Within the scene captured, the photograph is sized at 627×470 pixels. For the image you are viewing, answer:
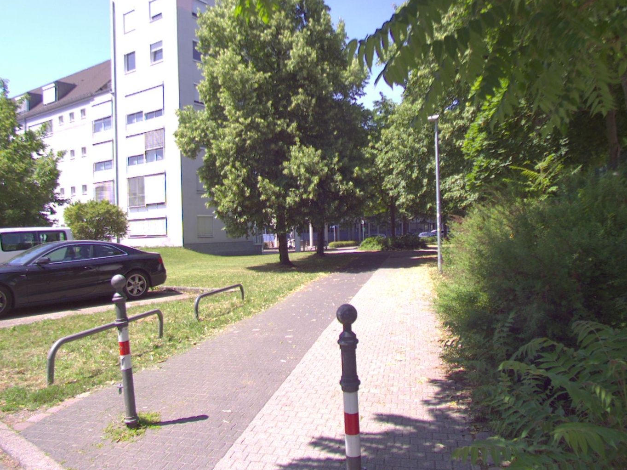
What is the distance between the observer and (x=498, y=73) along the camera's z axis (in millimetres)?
1975

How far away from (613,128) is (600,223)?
785cm

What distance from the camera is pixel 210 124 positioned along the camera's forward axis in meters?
17.6

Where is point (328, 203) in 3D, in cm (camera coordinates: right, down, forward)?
(53, -112, 1648)

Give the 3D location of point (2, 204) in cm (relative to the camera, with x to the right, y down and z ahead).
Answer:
(-1607, -154, 2324)

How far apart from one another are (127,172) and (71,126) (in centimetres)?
852

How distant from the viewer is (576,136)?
41.4ft

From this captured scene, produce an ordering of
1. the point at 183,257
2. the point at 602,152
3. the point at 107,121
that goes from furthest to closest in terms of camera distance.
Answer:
the point at 107,121 > the point at 183,257 > the point at 602,152

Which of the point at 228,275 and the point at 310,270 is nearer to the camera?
the point at 228,275

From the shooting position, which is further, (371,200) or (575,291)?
(371,200)

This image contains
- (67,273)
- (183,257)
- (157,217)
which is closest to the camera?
(67,273)

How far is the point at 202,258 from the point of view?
27665 millimetres

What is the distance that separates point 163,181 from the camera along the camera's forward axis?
31.8 meters

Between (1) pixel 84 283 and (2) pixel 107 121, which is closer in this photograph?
(1) pixel 84 283

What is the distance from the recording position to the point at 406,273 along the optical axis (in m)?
15.1

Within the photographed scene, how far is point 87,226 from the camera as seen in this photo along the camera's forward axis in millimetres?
30626

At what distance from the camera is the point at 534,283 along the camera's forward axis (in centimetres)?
340

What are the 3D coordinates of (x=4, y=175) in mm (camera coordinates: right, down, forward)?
(-13370, -2516, 19464)

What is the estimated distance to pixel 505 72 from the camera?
6.67 ft

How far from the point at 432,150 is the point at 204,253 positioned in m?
20.5

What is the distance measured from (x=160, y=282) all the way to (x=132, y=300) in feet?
2.62

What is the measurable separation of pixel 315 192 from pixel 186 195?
18703 millimetres

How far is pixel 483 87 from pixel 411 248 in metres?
30.1
